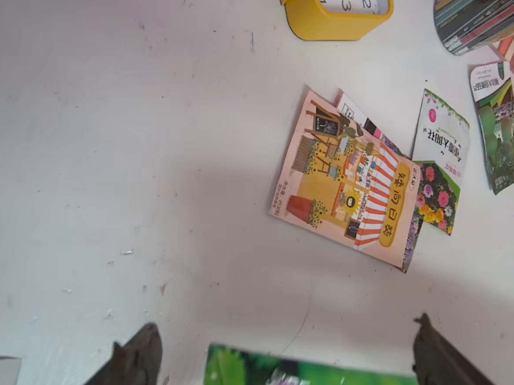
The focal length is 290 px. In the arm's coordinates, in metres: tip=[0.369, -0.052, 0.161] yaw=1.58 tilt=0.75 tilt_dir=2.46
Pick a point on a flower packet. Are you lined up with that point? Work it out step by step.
Flower packet: pixel (440, 156)
Where the gripper would land, going straight down: (184, 262)
Gap right in the image ≈ 0.312 m
Gap up in the image ≈ 0.094 m
Image right, in the arm's axes = (cos(yaw), sin(yaw)) = (cos(1.58), sin(1.58)) = (-0.009, 1.000)
Image up, in the arm's axes = (-sin(yaw), cos(yaw)) = (-1.000, -0.009)
Move = gap right × image right + gap up × image up = 0.312 × (-0.009, 1.000) + 0.094 × (-1.000, -0.009) = (-0.097, 0.311) m
New position = tip + move = (0.369, -0.052) + (-0.097, 0.311) = (0.272, 0.259) m
Length of the move = √((-0.097)² + 0.311²) = 0.326 m
Lined up (within 0.02 m)? 0.326 ≥ 0.02, so no
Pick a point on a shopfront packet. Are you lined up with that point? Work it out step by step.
Shopfront packet: pixel (344, 184)
Where the gripper would land, going straight down: (184, 262)
Gap right in the image ≈ 0.153 m
Gap up in the image ≈ 0.057 m
Image right, in the arm's axes = (cos(yaw), sin(yaw)) = (cos(1.58), sin(1.58)) = (-0.009, 1.000)
Image up, in the arm's axes = (-sin(yaw), cos(yaw)) = (-1.000, -0.009)
Move = gap right × image right + gap up × image up = 0.153 × (-0.009, 1.000) + 0.057 × (-1.000, -0.009) = (-0.058, 0.152) m
New position = tip + move = (0.369, -0.052) + (-0.058, 0.152) = (0.311, 0.100) m
Length of the move = √((-0.058)² + 0.152²) = 0.163 m
Lined up (within 0.02 m)? 0.163 ≥ 0.02, so no
